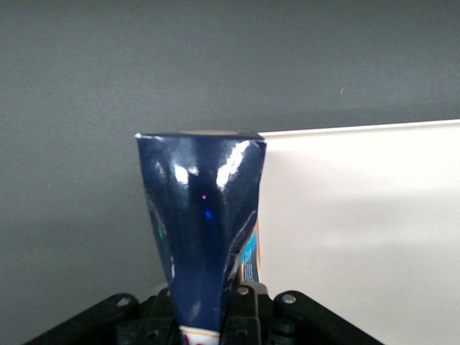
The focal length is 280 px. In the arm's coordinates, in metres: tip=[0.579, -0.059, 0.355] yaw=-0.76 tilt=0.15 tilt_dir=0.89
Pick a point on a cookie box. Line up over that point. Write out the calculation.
Cookie box: pixel (205, 230)
Going straight down, the gripper lands at: (211, 265)
Error right in the image: about 0.004 m
Error up in the image: about 0.036 m
Image right, in the arm's axes = (cos(yaw), sin(yaw)) = (cos(-0.76), sin(-0.76)) = (0.725, -0.689)
Image up, in the arm's axes = (-sin(yaw), cos(yaw)) = (0.689, 0.725)
Move = error right * image right + error up * image up = 0.004 * (0.725, -0.689) + 0.036 * (0.689, 0.725) = (0.028, 0.023) m
Goal = tip + move = (0.579, -0.059) + (0.028, 0.023) = (0.607, -0.036) m
Distance to move = sqrt(0.028^2 + 0.023^2) = 0.036 m
Lined up to begin with (within 0.02 m)? 0.036 >= 0.02, so no
